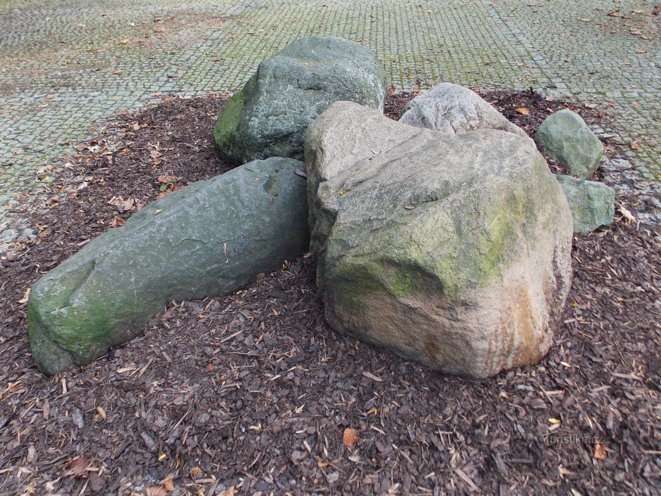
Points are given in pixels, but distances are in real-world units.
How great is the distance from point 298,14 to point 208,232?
23.3ft

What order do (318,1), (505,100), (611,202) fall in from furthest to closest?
1. (318,1)
2. (505,100)
3. (611,202)

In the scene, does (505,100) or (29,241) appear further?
(505,100)

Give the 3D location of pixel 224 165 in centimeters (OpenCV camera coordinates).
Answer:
(-106, -82, 484)

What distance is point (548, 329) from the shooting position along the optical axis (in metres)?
2.59

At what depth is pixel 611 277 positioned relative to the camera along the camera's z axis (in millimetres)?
3151

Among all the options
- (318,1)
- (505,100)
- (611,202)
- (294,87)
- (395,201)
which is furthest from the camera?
(318,1)

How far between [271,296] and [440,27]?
668 centimetres

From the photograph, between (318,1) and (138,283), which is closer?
(138,283)

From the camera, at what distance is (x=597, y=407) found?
7.75ft

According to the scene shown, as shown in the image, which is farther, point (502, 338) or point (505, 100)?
point (505, 100)

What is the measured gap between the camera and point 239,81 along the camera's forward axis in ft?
21.8

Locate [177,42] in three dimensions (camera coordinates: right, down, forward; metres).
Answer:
(-2.55, -3.43, 8.06)

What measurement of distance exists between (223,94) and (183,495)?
5167mm

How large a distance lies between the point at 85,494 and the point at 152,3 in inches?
394

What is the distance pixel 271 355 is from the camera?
9.33ft

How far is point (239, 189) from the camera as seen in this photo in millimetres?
3340

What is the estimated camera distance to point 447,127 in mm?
4224

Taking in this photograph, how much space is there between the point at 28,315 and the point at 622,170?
4859 millimetres

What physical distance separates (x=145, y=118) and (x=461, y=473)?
5.24 meters

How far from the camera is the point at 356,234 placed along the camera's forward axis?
2.53 metres

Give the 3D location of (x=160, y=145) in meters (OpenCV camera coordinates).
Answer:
(-1.83, -1.11, 5.23)

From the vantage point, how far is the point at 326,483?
88.8 inches
